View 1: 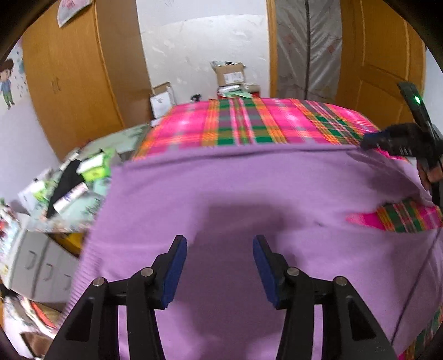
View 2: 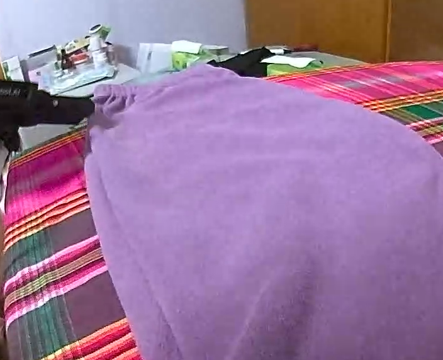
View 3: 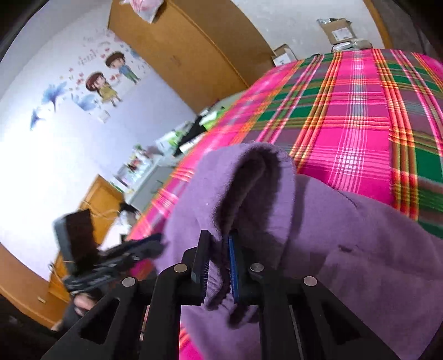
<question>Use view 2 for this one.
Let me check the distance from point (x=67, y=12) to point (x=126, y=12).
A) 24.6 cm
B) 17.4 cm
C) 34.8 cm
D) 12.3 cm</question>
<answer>A</answer>
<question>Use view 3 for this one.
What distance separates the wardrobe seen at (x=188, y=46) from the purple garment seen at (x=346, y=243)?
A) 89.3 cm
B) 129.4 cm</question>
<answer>B</answer>
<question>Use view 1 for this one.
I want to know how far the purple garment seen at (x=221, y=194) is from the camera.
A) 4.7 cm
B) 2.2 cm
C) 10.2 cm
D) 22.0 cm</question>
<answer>D</answer>
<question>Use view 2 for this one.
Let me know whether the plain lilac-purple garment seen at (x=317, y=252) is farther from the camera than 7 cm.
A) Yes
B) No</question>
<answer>A</answer>
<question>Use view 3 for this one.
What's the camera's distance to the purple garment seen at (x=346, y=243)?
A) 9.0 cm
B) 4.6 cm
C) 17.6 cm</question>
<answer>A</answer>
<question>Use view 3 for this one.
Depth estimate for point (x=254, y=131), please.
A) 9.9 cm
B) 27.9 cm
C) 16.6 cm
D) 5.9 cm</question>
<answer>B</answer>
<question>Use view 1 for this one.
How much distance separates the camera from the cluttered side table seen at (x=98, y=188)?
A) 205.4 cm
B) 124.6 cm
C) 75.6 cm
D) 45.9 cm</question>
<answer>D</answer>
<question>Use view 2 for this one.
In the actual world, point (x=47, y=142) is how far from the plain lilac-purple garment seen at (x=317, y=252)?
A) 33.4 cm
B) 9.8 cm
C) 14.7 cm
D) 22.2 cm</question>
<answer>A</answer>
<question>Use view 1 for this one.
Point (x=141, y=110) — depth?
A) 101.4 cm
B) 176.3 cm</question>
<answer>A</answer>
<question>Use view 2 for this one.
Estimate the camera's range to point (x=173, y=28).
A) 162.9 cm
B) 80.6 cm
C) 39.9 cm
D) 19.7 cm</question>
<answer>A</answer>
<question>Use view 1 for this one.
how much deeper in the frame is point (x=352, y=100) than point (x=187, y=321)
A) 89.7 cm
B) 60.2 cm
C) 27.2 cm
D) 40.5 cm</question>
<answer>A</answer>
